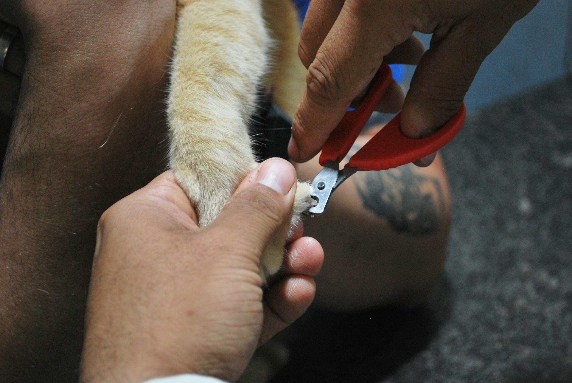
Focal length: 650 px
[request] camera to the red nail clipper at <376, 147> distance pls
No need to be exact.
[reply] That's 302 millimeters.
